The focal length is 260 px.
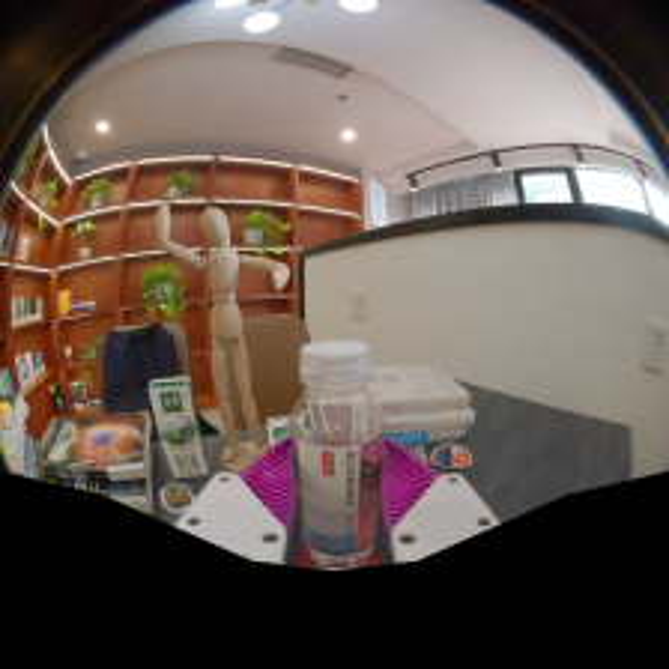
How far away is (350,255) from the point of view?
0.947 metres

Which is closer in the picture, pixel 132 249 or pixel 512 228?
pixel 512 228

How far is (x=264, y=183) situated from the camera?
2.203 m

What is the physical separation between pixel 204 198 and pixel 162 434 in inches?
85.12

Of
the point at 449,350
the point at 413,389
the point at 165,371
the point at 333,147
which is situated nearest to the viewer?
the point at 413,389

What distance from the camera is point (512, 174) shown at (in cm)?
171.0

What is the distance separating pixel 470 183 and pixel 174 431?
297.9cm

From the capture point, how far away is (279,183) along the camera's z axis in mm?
2283

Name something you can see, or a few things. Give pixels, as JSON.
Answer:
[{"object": "water bottle", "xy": [338, 449]}, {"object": "desk", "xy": [554, 449]}]

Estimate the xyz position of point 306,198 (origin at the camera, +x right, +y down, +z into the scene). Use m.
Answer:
(-0.314, -1.406, 2.466)

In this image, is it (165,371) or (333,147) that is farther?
(333,147)

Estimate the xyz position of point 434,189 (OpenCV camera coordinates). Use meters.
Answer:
(1.127, -1.643, 2.508)

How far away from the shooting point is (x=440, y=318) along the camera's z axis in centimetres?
65.0

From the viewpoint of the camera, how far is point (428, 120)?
61.31 inches

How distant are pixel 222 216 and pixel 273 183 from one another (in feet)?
8.119

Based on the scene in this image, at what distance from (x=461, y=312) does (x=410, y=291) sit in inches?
7.02

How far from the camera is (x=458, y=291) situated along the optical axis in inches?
23.38

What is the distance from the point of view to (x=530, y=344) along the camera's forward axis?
17.41 inches
